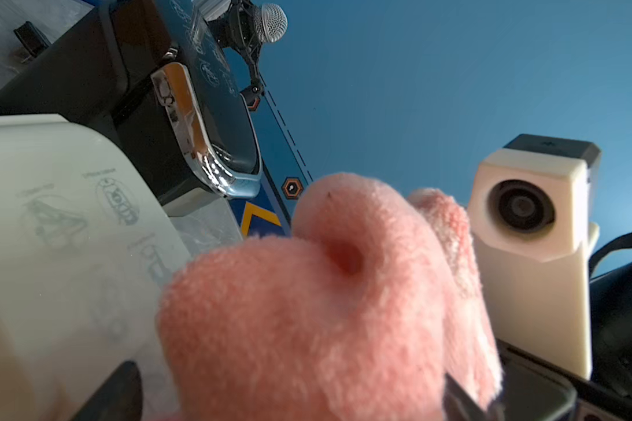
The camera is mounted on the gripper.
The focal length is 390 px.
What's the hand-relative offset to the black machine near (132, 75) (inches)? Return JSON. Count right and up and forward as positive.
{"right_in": -4.6, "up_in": 0.2, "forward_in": 9.4}
